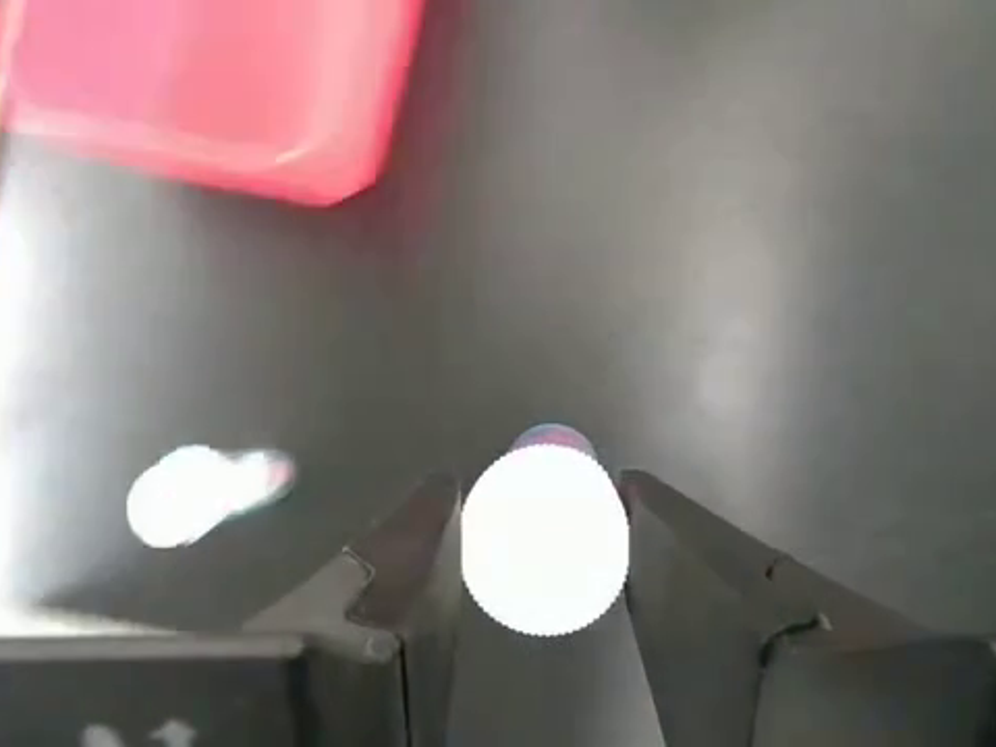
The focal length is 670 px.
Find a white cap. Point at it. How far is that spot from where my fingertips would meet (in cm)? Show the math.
Where the fingertips would meet: pixel (543, 497), depth ≈ 11.0 cm
White cap: pixel (542, 515), depth ≈ 10.2 cm
Forward = object depth - fingertip depth = 10.2 - 11.0 = -0.8 cm
Right of the fingertips ≈ -0.1 cm
Down from the fingertips ≈ 0.2 cm
Straight-line distance = sqrt(forward^2 + right^2 + down^2) = sqrt((-0.8)^2 + (-0.1)^2 + 0.2^2) = 0.8 cm
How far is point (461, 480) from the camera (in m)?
0.27
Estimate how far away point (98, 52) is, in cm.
25.3
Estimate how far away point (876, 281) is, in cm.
25.0
